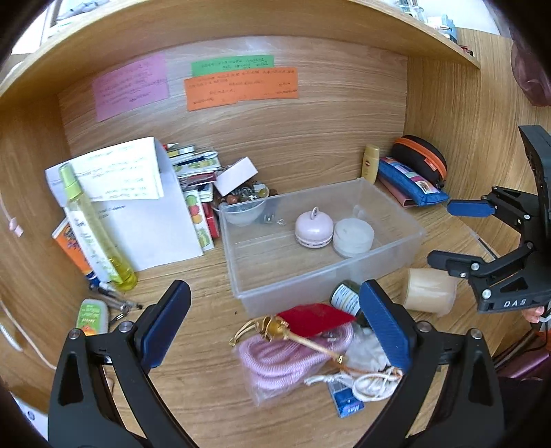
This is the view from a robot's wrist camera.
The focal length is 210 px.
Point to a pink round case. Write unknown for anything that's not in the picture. column 313, row 230
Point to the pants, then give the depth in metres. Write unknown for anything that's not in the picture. unknown
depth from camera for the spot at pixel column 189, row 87 0.29 m
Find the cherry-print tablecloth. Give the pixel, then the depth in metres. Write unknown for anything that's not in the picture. unknown
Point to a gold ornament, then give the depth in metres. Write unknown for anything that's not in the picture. column 275, row 327, 0.17 m
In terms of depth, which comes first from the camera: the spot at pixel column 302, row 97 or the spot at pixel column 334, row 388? The spot at pixel column 334, row 388
